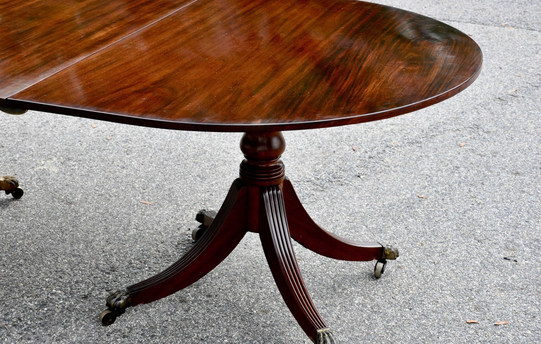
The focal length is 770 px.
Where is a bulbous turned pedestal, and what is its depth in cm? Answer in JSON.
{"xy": [262, 158], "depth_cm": 171.8}
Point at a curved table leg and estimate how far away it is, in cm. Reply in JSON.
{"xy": [190, 260], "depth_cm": 178.5}
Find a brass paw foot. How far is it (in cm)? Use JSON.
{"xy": [383, 260], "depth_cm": 194.0}
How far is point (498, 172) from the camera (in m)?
2.47
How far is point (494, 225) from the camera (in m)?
2.17
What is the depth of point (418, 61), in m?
1.56
